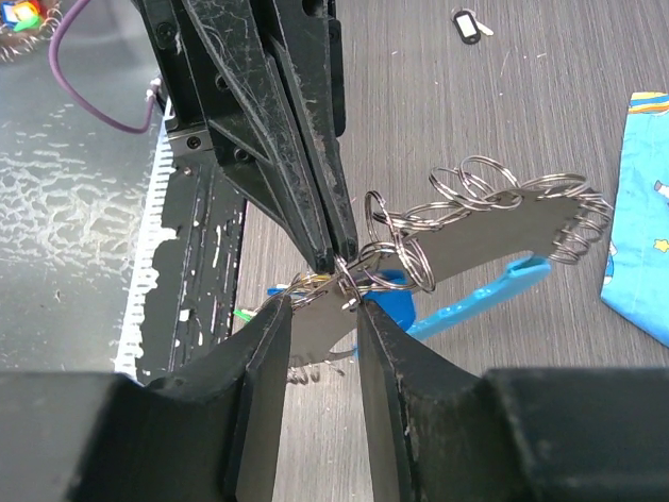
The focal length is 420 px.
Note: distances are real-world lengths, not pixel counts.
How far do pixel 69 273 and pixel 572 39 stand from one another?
2.120ft

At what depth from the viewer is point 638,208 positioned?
39.4 cm

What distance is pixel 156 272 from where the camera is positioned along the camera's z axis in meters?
0.474

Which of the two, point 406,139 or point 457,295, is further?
point 406,139

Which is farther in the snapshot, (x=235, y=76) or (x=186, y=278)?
(x=186, y=278)

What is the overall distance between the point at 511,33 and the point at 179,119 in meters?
0.463

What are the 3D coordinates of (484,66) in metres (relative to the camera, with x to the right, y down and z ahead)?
(0.173, -0.213, 0.484)

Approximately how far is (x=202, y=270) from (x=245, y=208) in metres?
0.085

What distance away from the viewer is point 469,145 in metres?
0.457

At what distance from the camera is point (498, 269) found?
16.15 inches

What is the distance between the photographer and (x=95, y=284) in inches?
19.03

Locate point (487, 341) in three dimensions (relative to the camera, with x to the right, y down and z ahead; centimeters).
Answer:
(14.3, 8.5, 39.0)

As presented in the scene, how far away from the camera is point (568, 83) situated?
45.9cm

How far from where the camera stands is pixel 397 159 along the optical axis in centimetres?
46.7

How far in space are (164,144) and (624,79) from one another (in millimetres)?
536

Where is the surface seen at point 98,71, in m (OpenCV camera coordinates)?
(-0.341, -0.259, 0.597)

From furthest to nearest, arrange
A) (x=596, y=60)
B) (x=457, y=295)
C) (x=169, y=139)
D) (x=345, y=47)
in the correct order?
1. (x=345, y=47)
2. (x=596, y=60)
3. (x=457, y=295)
4. (x=169, y=139)

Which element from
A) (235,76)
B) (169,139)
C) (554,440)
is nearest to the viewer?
(554,440)

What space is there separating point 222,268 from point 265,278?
52 millimetres

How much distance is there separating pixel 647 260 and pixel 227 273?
0.407m

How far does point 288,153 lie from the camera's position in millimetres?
127

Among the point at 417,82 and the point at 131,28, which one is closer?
the point at 417,82

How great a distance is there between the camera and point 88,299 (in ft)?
1.571
